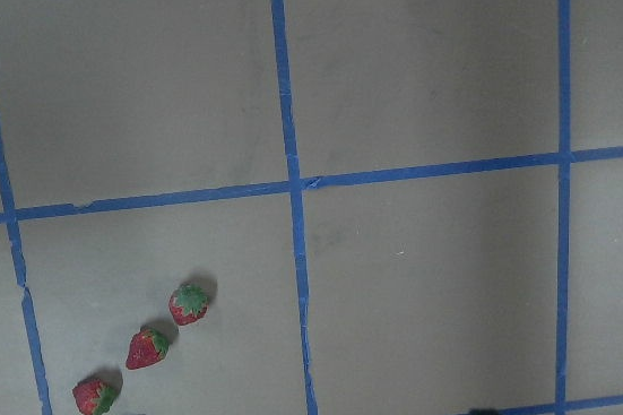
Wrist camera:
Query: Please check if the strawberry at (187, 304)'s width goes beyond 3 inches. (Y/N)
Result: N
